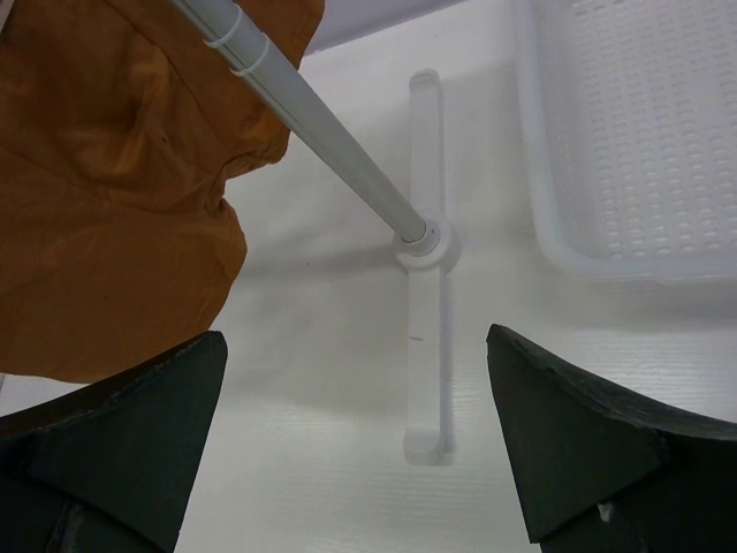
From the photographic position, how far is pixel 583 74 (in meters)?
0.41

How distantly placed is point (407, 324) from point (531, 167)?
174mm

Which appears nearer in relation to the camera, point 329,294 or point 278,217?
point 329,294

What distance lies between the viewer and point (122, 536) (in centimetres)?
8.8

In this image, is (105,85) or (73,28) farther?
(105,85)

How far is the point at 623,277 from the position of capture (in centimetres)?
25.4

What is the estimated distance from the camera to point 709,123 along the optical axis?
354mm

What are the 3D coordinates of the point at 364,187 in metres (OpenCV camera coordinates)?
(-0.004, -0.061, 0.303)

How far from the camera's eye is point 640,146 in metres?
0.37

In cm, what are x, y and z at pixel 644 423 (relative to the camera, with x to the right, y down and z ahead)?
(4.3, 2.3, 7.1)

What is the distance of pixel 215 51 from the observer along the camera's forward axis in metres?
0.19

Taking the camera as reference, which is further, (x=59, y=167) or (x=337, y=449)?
(x=337, y=449)

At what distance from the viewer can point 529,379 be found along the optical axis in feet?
0.36

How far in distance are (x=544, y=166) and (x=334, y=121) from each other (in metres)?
0.14

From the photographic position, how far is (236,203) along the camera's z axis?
0.55m

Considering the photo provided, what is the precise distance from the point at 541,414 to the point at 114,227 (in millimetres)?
244

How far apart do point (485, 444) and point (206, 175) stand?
0.28 metres

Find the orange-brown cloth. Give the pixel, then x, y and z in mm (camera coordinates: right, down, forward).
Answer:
(115, 184), at (-137, -51, 243)
